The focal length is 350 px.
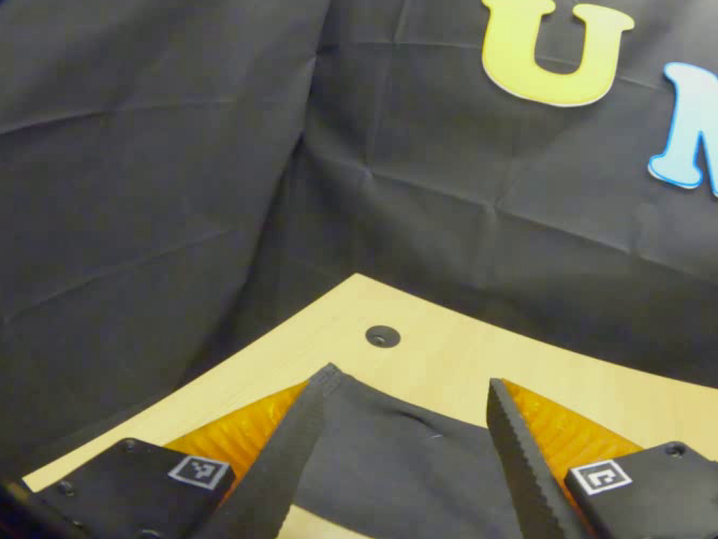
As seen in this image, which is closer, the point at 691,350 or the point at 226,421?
the point at 226,421

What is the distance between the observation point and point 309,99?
3.575 ft

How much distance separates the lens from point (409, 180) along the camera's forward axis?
0.929m

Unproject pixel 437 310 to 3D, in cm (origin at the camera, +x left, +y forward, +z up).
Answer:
(-17.0, 73.4, -10.5)

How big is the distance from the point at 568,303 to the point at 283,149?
1.065 m

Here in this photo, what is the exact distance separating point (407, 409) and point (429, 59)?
3.105ft

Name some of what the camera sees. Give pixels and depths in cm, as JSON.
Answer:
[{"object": "black cloth wall", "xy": [151, 175], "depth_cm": 79.6}, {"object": "table", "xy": [452, 358], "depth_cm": 58.8}, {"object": "jeans", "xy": [409, 476], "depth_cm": 35.5}]

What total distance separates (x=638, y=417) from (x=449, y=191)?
2.467 feet

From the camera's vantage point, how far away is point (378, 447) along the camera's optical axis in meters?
0.399

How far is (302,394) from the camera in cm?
14.1

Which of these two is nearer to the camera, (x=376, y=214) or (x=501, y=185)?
(x=501, y=185)

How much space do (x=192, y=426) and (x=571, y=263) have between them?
828 millimetres

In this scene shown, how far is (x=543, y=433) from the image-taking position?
92 millimetres

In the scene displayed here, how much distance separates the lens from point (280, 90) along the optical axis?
991mm

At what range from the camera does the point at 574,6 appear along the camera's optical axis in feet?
1.518

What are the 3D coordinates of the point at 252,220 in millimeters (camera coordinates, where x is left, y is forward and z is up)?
(389, 1194, 193)

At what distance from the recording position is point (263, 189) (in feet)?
3.830

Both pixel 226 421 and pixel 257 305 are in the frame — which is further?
pixel 257 305
